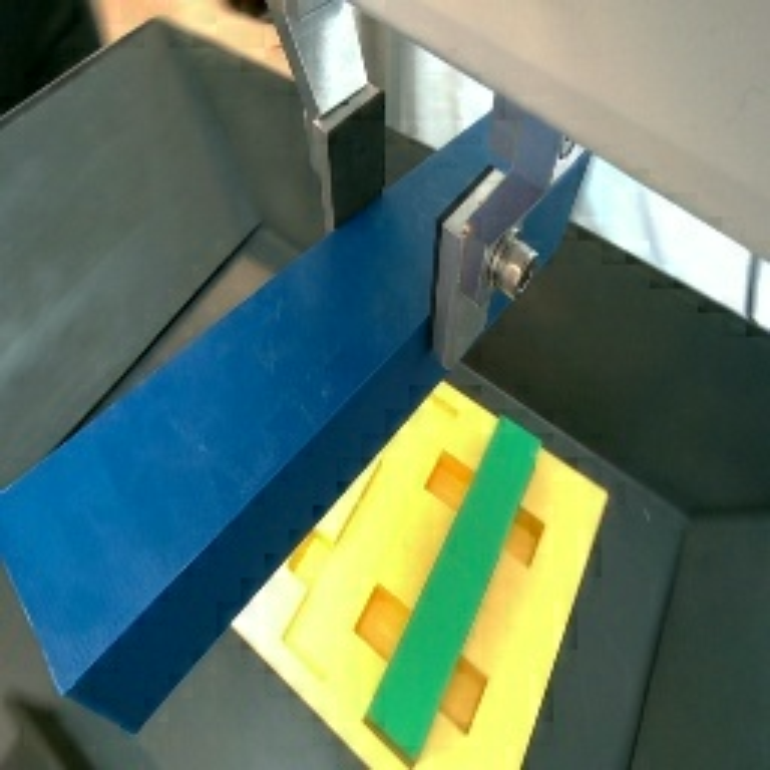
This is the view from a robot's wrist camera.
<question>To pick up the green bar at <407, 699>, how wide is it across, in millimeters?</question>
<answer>It's about 38 millimeters across.</answer>
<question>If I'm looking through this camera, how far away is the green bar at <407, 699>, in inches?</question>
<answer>The green bar at <407, 699> sits about 11.7 inches away.</answer>
